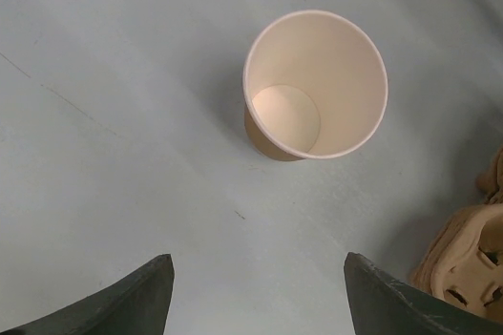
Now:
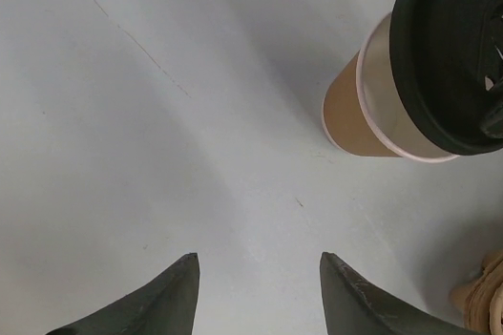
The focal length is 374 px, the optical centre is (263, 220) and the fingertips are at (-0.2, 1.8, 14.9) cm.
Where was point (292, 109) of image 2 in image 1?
[218, 130]
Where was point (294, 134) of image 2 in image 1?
[225, 152]
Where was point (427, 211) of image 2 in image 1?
[368, 202]
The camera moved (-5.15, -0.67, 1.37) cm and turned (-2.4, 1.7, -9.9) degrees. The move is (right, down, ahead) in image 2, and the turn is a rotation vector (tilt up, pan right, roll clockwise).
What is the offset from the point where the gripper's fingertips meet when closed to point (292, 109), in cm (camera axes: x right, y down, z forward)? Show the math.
Same point in image 1: (218, 130)
Lens distortion: small
Without the rotation = (218, 130) rotated by (2.4, -1.7, 9.9) degrees = (224, 105)
Parallax in x = 224 - 292 = -68 px
Pixels from centre = 224 - 263 = -39 px
Depth = (focal length * move right - pixels from centre * move ahead) / parallax = (374 * (-5.15) - (-39) * 1.37) / (-68) = (-1926.1 - (-53.43)) / (-68) = -1872.67 / (-68) = 27.5 cm
Right of the camera = (x - centre x) * depth / focal length = (292 - 263) * 27.5 / 374 = 2.1 cm
Down from the camera = (y - centre y) * depth / focal length = (109 - 220) * 27.5 / 374 = -8.2 cm
Offset = (right, down, depth) - fingertips = (2.1, -8.2, 27.5) - (-0.2, 1.8, 14.9) = (2.3, -10.0, 12.6) cm
Would the fingertips close on that exact spot? no
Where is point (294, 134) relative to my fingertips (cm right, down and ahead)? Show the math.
Same point in image 1: (225, 152)
Lens distortion: small
Without the rotation = (225, 152) rotated by (2.4, -1.7, 9.9) degrees = (227, 129)
Parallax in x = 227 - 294 = -67 px
Pixels from centre = 227 - 263 = -36 px
Depth = (focal length * move right - pixels from centre * move ahead) / parallax = (374 * (-5.15) - (-36) * 1.37) / (-67) = (-1926.1 - (-49.32)) / (-67) = -1876.78 / (-67) = 28.0 cm
Right of the camera = (x - centre x) * depth / focal length = (294 - 263) * 28.0 / 374 = 2.3 cm
Down from the camera = (y - centre y) * depth / focal length = (134 - 220) * 28.0 / 374 = -6.4 cm
Offset = (right, down, depth) - fingertips = (2.3, -6.4, 28.0) - (-0.2, 1.8, 14.9) = (2.5, -8.2, 13.1) cm
Would the fingertips close on that exact spot? no
